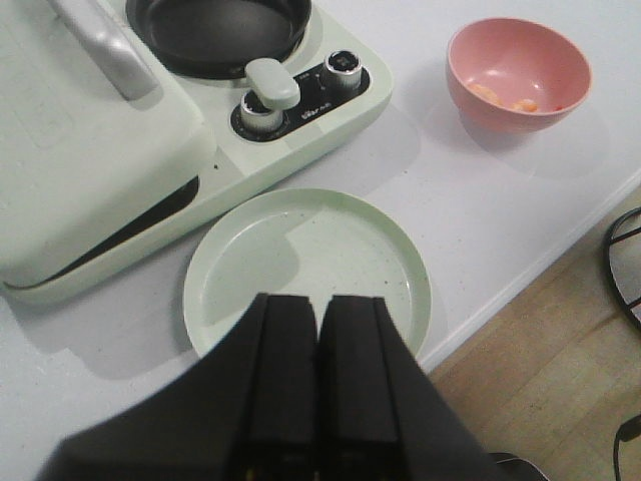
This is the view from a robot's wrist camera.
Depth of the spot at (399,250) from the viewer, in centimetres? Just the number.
40.1
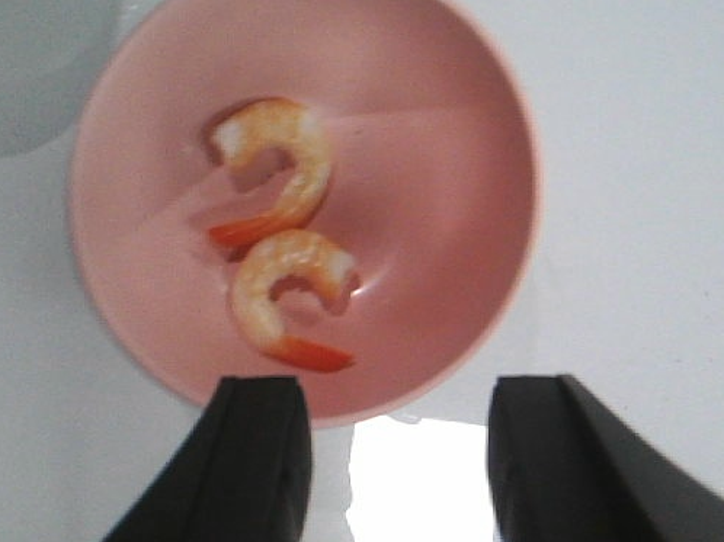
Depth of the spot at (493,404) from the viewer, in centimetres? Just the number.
11.1
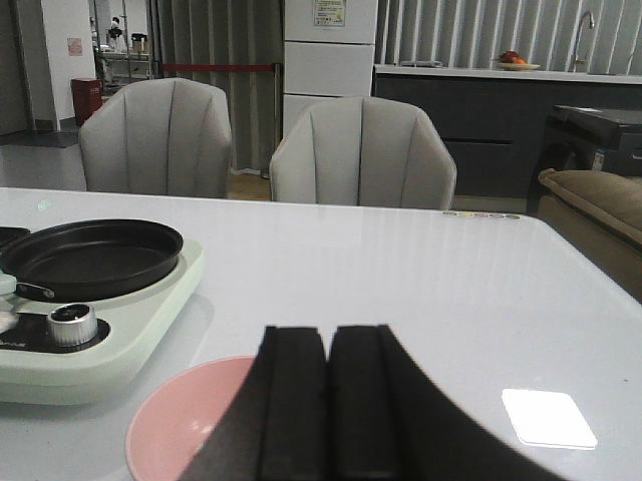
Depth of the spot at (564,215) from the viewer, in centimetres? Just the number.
152.5
